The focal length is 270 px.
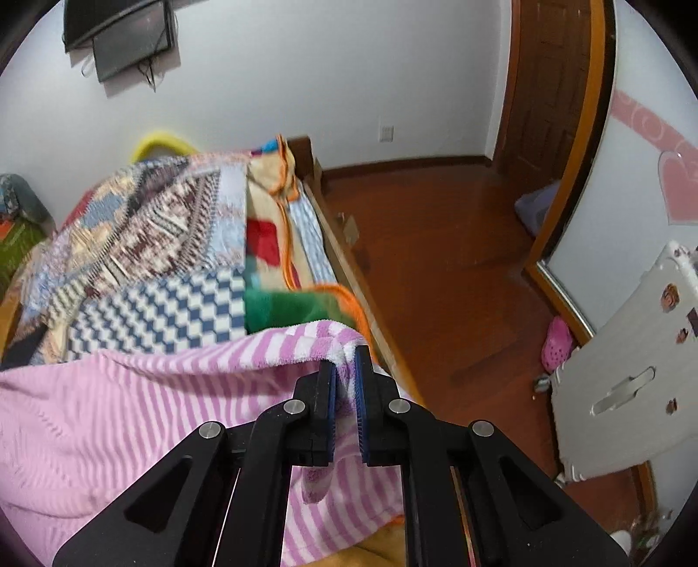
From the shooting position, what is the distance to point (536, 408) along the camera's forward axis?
612mm

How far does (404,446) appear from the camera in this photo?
6.2cm

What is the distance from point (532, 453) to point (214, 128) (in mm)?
1836

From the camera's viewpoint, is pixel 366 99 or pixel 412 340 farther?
pixel 366 99

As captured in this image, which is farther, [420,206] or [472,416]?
[420,206]

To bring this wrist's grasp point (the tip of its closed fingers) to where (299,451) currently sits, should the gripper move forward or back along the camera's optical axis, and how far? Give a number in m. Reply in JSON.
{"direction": "back", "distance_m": 0.067}

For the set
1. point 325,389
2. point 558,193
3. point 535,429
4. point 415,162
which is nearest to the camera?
point 325,389

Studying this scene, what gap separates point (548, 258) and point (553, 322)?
0.263 meters

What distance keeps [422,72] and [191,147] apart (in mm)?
1341

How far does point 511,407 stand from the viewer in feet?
2.083

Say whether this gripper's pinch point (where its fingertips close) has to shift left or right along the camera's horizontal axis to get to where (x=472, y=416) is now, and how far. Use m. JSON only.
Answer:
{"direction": "right", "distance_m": 0.371}

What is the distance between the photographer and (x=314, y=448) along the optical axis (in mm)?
63

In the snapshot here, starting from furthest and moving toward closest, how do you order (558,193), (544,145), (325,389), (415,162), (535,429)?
(415,162)
(544,145)
(558,193)
(535,429)
(325,389)

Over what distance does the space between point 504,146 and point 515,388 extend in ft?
5.212

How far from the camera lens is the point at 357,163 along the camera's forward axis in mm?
1505

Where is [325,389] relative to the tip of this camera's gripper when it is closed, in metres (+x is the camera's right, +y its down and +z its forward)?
(-0.007, -0.003, -0.042)

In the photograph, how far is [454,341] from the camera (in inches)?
31.68

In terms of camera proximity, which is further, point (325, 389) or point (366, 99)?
point (366, 99)

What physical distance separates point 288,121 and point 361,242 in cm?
76.4

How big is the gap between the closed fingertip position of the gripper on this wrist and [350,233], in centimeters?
77.4

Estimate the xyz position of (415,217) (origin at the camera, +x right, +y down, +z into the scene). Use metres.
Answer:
(0.357, -0.348, 1.236)

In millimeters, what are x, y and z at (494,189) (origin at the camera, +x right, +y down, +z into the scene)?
(980, -641, 1435)

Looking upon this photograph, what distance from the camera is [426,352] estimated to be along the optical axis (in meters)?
0.789

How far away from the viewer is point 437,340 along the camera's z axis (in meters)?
0.811

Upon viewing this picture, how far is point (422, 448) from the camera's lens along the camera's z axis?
0.057 m

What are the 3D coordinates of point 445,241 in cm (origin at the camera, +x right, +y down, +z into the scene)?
(45.6, -21.2, 111.2)

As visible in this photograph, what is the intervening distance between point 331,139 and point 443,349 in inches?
48.16
